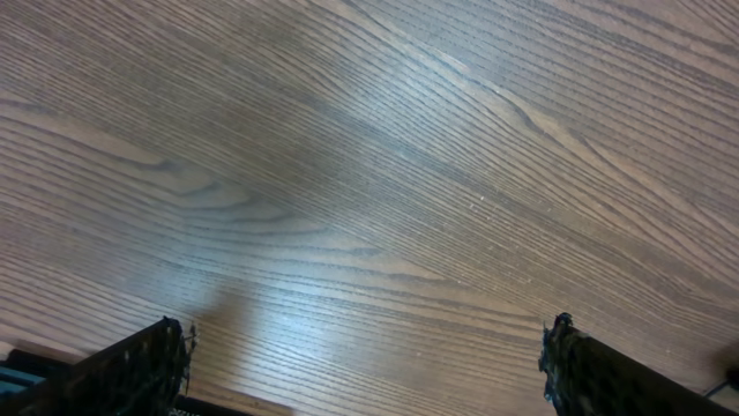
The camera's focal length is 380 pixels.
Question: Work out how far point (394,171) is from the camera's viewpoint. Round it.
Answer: 0.31 metres

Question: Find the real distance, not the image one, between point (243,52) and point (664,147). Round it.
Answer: 0.36 metres

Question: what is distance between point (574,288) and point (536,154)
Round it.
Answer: 0.14 metres

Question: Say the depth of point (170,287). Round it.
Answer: 0.31 metres

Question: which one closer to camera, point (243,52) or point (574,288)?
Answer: Point (243,52)

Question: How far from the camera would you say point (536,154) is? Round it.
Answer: 0.32 metres

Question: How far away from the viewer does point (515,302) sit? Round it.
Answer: 0.36 metres

